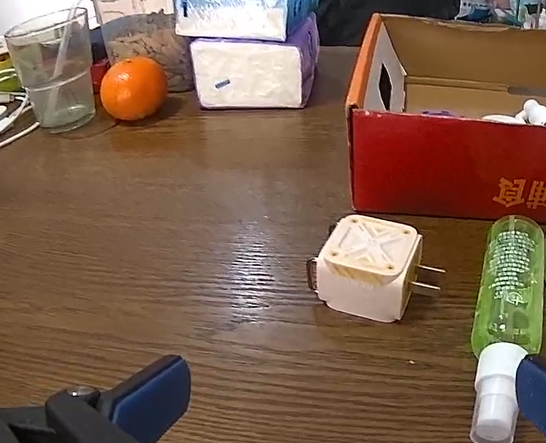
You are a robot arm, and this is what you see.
**Let me know the depth of the spot at pixel 30,368. In meters, please. A rough figure will do.**
0.24 meters

**is the camera less than 0.1 meters away from the spot at pixel 379,239**
No

**what's the real distance the spot at pixel 505,60 to the spot at pixel 404,279
In meters, please. A rough figure will do.**
0.32 meters

**Tell me which of the spot at pixel 404,279 and the spot at pixel 222,163 is more distant from the lens.**
The spot at pixel 222,163

